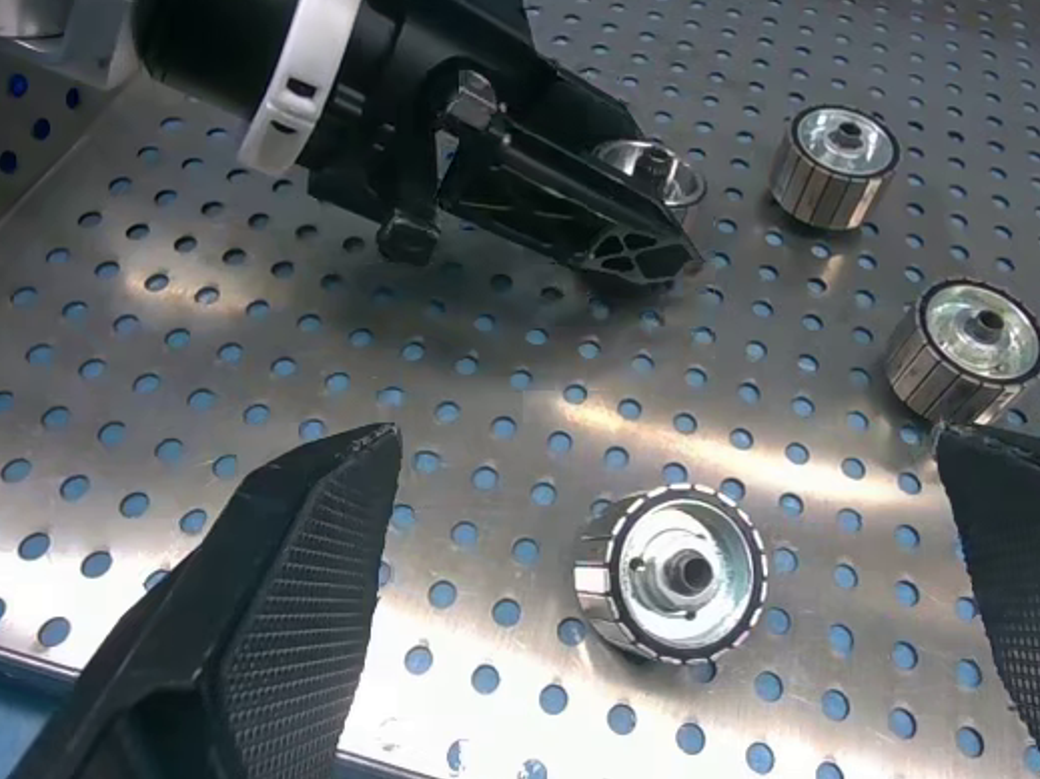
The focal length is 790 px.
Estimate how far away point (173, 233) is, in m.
0.242
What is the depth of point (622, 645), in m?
0.188
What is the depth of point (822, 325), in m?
0.257
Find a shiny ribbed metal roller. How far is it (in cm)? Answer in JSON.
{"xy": [968, 347], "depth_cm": 22.1}
